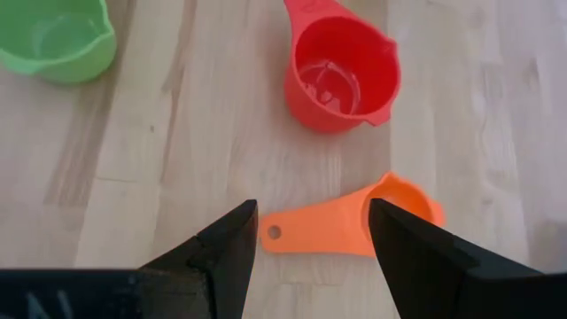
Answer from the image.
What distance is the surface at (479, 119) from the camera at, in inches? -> 11.3 inches or so.
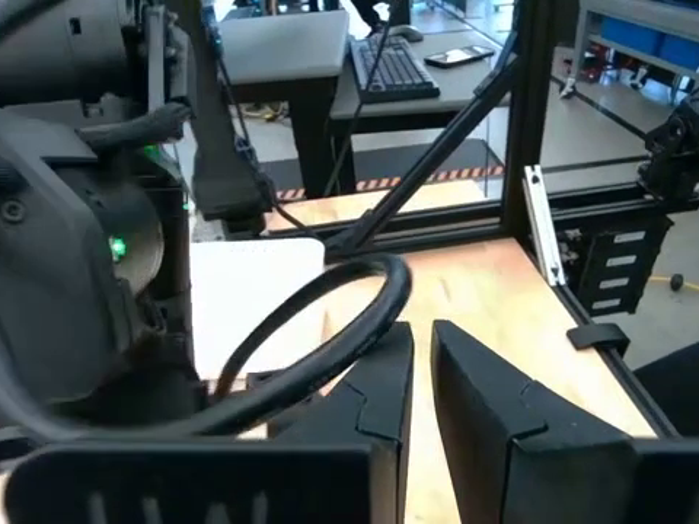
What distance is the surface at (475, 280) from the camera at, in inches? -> 22.5 inches or so.
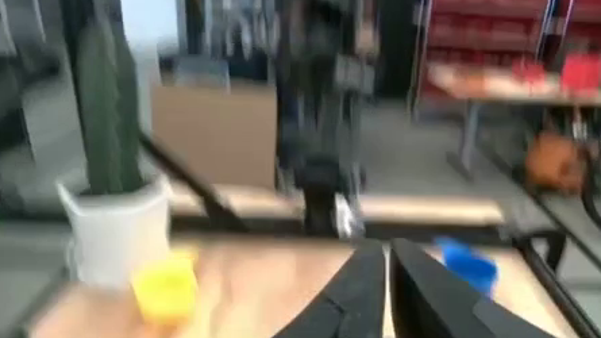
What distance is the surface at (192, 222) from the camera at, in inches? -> 30.8 inches or so.
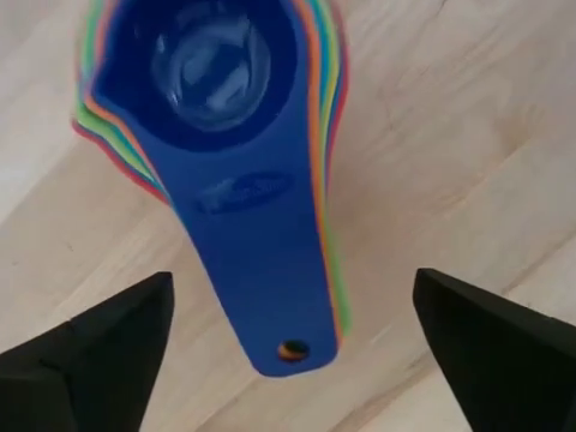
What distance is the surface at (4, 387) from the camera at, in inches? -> 1.7 inches or so.
